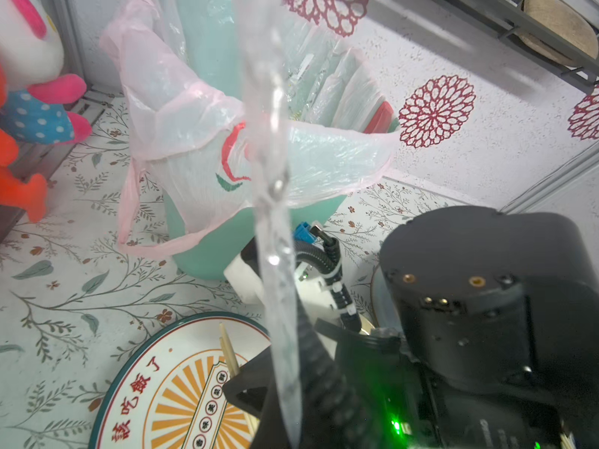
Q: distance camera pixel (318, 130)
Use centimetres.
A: 15 centimetres
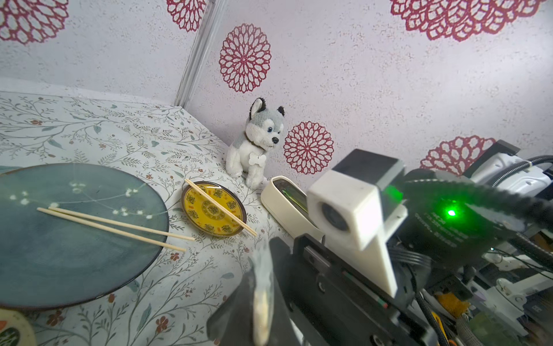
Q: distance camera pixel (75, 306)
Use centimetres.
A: 21 centimetres
